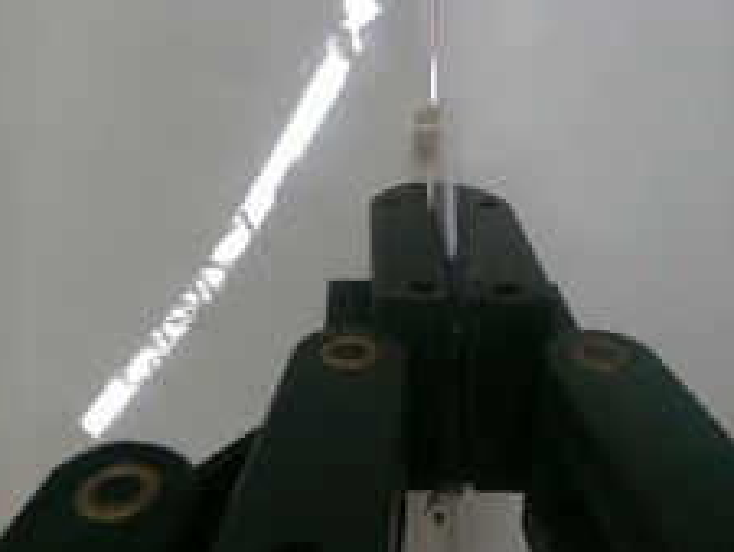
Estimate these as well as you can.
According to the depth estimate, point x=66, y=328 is 0.178 metres from the camera.
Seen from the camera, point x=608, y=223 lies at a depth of 0.171 metres.
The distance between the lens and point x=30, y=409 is 0.177 metres.
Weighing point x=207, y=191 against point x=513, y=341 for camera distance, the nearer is point x=513, y=341.
